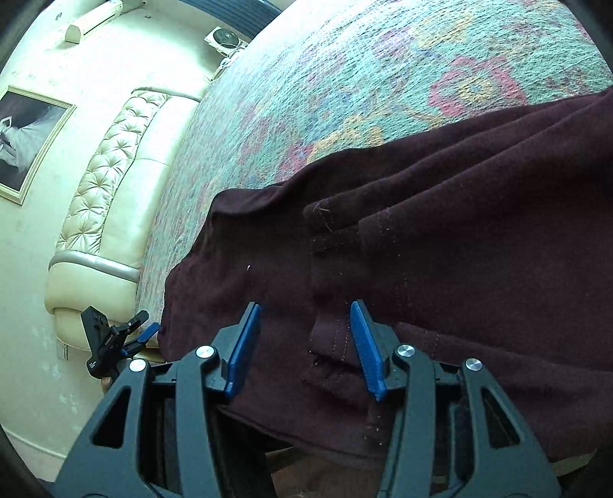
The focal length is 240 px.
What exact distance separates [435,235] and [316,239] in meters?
0.08

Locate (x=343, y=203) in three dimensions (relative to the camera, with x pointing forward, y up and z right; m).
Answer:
(0.142, 0.027, 0.023)

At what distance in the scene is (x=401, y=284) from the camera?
111 millimetres

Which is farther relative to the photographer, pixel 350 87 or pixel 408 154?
pixel 350 87

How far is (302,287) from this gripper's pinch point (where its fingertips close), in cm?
3.3

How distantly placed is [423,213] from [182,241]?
1.581 ft

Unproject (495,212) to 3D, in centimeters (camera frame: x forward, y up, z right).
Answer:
(7.9, 1.6, 8.6)

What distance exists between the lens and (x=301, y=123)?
0.23m

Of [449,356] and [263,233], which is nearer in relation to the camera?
[449,356]

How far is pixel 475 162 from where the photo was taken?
8.8cm

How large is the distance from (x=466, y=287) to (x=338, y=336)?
0.251 feet

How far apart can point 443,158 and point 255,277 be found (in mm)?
169

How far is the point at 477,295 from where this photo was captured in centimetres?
8.2

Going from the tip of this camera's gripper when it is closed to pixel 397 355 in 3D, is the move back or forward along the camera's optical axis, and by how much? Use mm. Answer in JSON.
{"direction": "back", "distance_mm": 58}

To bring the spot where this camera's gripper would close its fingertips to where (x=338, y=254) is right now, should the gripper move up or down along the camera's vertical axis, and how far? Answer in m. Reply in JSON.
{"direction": "up", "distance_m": 0.032}

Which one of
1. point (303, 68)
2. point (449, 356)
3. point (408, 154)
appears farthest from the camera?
point (303, 68)

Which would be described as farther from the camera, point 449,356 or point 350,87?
point 350,87

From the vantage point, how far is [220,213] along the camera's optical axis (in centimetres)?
23.3

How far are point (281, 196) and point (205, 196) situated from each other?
0.956ft

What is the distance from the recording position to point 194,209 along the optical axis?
17.72 inches

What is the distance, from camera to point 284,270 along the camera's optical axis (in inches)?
6.95

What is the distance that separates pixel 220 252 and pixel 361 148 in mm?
186

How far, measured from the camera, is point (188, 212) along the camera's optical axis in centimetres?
49.2

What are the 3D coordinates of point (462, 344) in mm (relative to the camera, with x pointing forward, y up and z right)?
(81, -43, 70)

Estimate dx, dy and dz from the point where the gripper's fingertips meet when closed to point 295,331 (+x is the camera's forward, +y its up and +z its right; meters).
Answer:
(0.028, -0.023, -0.008)

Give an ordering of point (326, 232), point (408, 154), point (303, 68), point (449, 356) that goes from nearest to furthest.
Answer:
1. point (449, 356)
2. point (408, 154)
3. point (326, 232)
4. point (303, 68)

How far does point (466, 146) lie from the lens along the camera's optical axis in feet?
0.30
